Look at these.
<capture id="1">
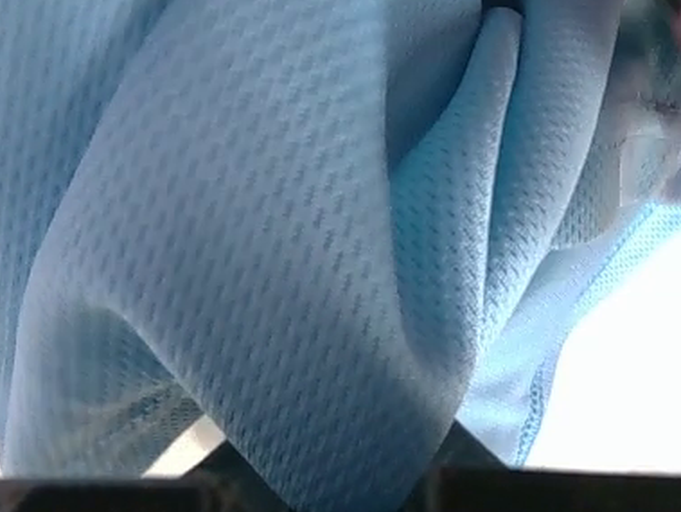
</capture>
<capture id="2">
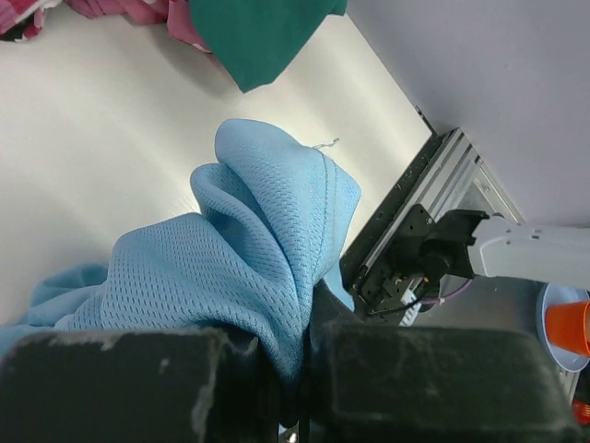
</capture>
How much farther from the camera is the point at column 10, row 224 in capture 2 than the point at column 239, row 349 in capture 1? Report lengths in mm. 267 mm
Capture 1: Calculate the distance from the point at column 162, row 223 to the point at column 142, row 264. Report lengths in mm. 5 mm
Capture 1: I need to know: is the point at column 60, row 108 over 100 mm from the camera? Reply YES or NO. NO
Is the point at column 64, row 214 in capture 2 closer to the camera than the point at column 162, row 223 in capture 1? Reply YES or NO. NO
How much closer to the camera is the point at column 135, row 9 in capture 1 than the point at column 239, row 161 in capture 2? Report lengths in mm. 42 mm
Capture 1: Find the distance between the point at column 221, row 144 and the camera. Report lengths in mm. 75 mm
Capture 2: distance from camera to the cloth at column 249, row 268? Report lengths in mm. 93 mm
